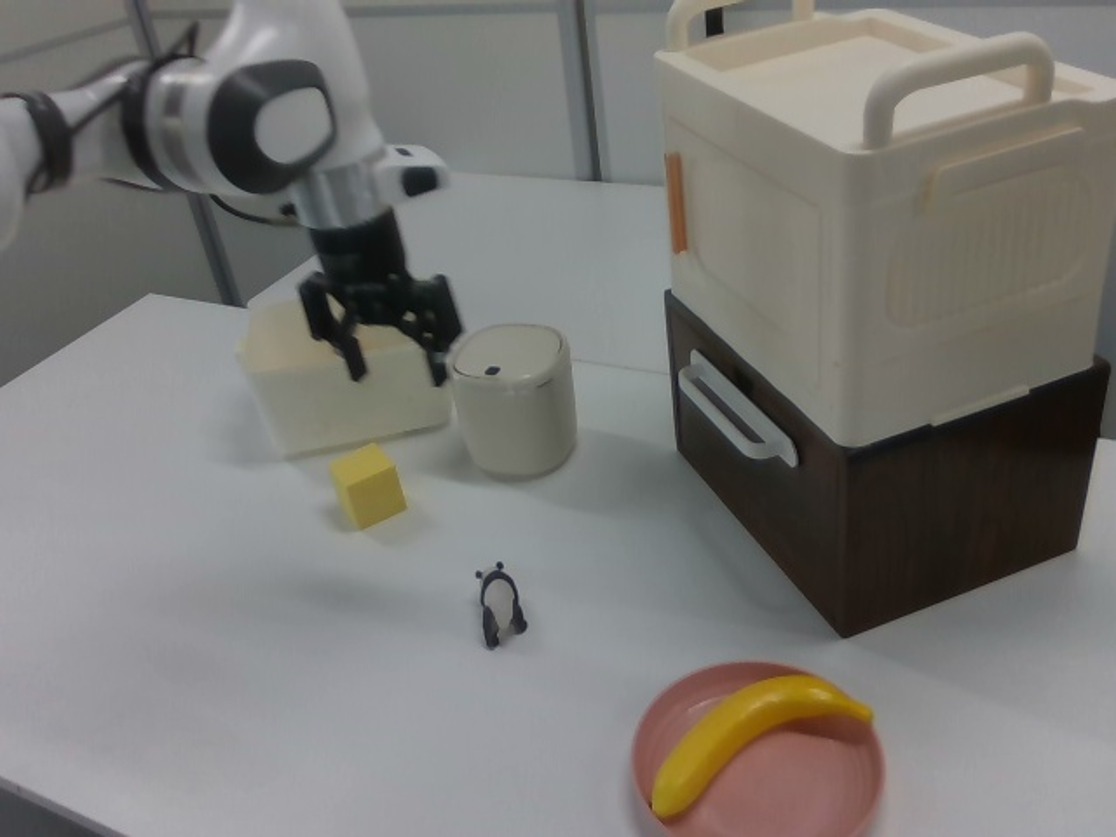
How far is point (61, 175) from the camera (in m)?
0.746
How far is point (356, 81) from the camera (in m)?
0.814
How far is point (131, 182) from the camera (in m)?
0.801
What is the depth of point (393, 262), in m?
0.891
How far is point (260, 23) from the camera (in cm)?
75.7
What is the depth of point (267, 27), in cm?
75.7
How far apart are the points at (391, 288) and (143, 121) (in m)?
0.238
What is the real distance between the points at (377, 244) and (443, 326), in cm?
8.9
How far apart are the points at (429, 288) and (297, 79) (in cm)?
20.6
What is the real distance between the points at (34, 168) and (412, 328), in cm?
31.7
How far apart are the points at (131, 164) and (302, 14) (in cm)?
16.8
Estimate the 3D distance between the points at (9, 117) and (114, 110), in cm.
8.2
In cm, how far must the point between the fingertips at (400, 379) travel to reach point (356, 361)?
4.5
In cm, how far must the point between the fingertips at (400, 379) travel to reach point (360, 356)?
4.6
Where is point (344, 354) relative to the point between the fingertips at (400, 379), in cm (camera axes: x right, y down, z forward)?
-5.0, -2.2, -0.7
